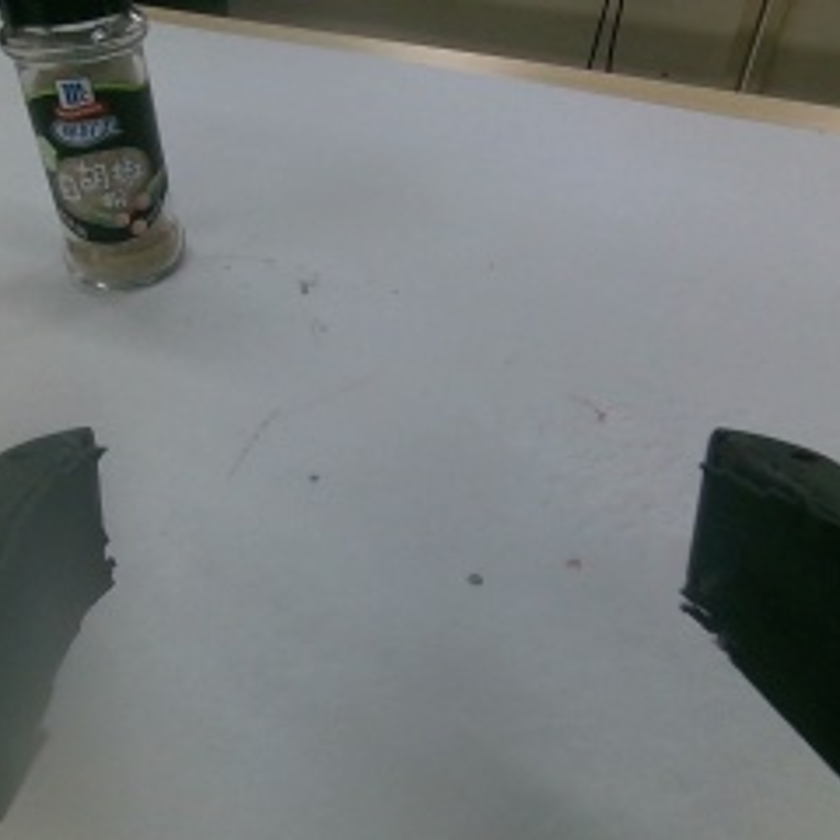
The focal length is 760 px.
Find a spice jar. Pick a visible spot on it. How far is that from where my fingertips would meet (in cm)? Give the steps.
Where the fingertips would meet: at (388, 463), depth ≈ 11.2 cm
Spice jar: at (68, 40), depth ≈ 20.3 cm
Ahead = object depth - fingertip depth = 20.3 - 11.2 = 9.1 cm
Right of the fingertips ≈ -7.8 cm
Down from the fingertips ≈ -10.8 cm
Distance = √(ahead² + right² + down²) = √(9.1² + (-7.8)² + (-10.8)²) = 16.1 cm
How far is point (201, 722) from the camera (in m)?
0.14
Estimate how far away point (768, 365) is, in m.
0.21
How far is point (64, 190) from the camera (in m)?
0.23
